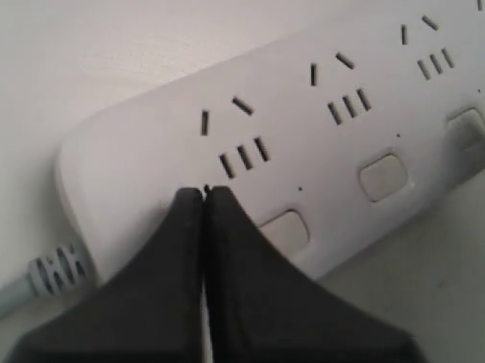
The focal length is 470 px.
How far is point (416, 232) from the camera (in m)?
0.191
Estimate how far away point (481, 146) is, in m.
0.177
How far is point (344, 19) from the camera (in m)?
0.173
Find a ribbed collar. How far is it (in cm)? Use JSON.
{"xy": [60, 273], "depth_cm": 13.1}
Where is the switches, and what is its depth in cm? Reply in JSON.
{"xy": [386, 177], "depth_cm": 16.0}
